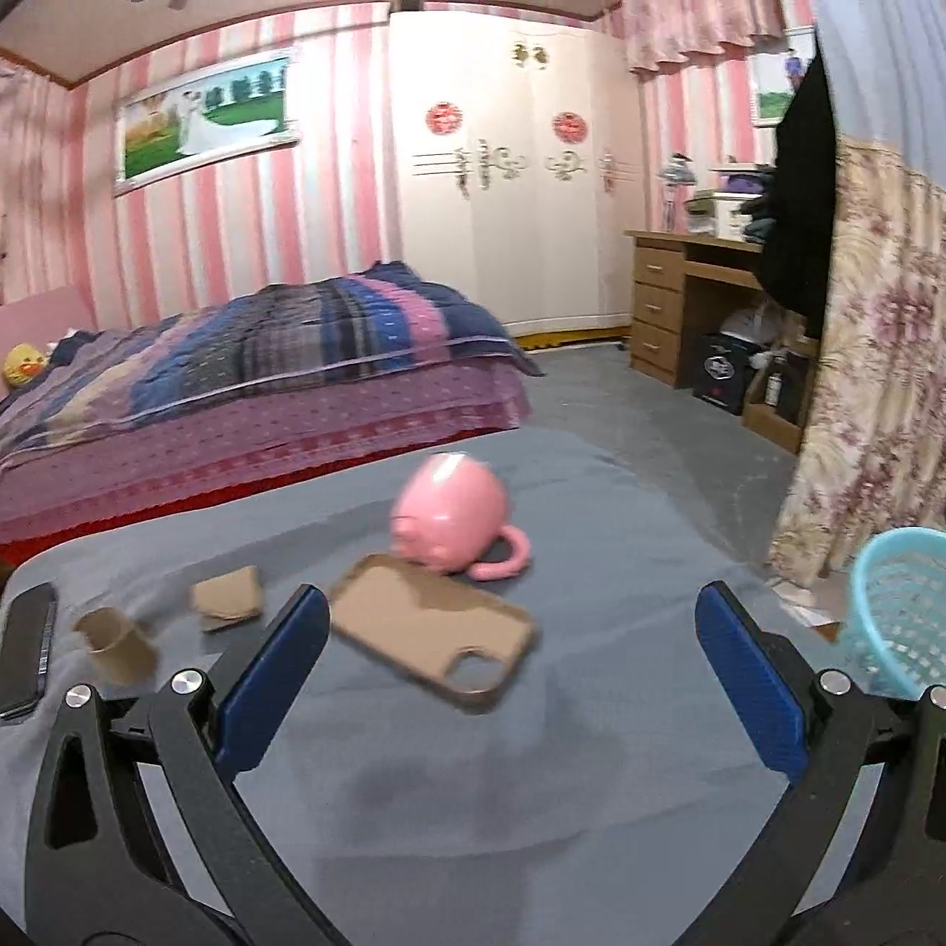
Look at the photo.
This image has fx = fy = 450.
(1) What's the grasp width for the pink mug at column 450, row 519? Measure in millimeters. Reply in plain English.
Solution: From the image, the width of the pink mug at column 450, row 519 is estimated at 105 mm.
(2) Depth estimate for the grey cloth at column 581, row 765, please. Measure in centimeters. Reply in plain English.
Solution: The grey cloth at column 581, row 765 has a depth from the camera of 19.5 cm.
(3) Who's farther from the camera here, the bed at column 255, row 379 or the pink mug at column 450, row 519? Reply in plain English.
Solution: Of the bed at column 255, row 379 and the pink mug at column 450, row 519, the one with the larger depth is the bed.
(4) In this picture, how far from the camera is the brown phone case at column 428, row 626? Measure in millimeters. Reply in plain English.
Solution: The brown phone case at column 428, row 626 is at a depth of 283 mm.
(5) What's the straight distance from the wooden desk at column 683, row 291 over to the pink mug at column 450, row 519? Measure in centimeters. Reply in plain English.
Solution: As the crow flies, the wooden desk at column 683, row 291 to the pink mug at column 450, row 519 is 189.2 cm.
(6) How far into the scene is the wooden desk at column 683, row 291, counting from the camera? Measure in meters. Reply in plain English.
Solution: The wooden desk at column 683, row 291 sits 1.805 m from the camera.
